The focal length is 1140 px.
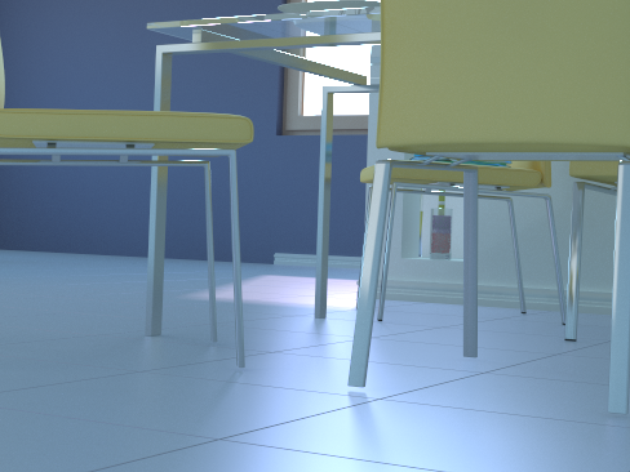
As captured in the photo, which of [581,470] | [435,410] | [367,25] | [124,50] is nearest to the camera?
[581,470]

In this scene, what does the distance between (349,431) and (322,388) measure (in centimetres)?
32

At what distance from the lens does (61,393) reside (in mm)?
1437

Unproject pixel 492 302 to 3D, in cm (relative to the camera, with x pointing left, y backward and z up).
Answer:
(-52, -333, -19)

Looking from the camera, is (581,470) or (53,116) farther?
(53,116)

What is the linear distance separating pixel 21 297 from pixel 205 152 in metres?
1.59

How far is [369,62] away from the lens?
8.12 ft

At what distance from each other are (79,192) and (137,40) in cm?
100

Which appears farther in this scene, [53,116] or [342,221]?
[342,221]

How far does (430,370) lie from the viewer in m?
1.78

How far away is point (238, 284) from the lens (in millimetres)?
1704

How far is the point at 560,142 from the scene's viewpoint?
4.74ft

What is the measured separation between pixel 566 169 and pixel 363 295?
181 cm

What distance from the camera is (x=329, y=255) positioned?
615cm

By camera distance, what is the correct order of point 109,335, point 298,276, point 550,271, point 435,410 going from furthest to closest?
point 298,276
point 550,271
point 109,335
point 435,410

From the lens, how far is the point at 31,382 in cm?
153

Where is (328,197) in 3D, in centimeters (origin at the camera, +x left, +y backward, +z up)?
(-3, -274, 9)

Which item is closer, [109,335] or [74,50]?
[109,335]

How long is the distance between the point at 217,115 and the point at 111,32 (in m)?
5.46

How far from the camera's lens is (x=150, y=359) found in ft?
5.98

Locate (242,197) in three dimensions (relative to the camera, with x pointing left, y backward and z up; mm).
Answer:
(409, -6448, 215)

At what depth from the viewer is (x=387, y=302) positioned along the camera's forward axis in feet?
11.1

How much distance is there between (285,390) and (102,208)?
559 cm
